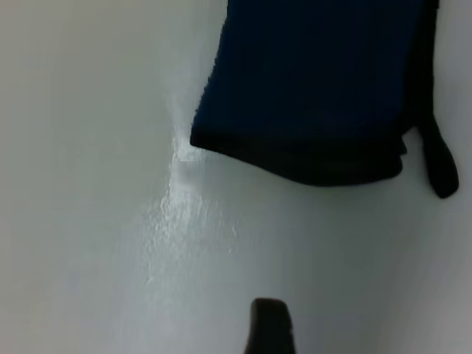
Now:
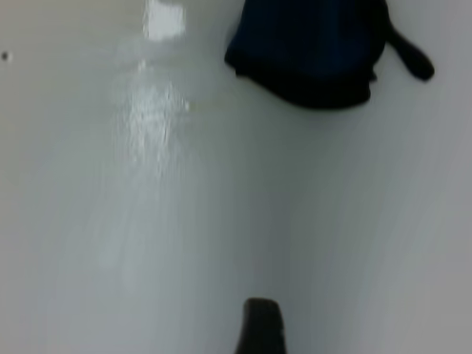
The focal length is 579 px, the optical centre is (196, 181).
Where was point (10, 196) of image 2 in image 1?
out of view
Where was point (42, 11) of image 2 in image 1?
out of view
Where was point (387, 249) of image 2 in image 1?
[402, 343]
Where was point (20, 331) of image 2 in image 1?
out of view
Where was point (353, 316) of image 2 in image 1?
out of view
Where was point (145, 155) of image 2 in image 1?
[78, 217]
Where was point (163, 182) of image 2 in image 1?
[102, 252]
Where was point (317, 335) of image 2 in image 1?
out of view
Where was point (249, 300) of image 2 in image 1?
on the gripper
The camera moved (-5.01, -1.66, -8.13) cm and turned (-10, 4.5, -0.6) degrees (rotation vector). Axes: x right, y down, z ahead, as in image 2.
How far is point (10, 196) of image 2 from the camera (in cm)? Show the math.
Same point in image 1: out of view, so can't triangulate
Depth by eye ≈ 37.4 cm
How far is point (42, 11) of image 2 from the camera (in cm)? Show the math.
Same point in image 1: out of view, so can't triangulate
Depth by eye ≈ 33.7 cm
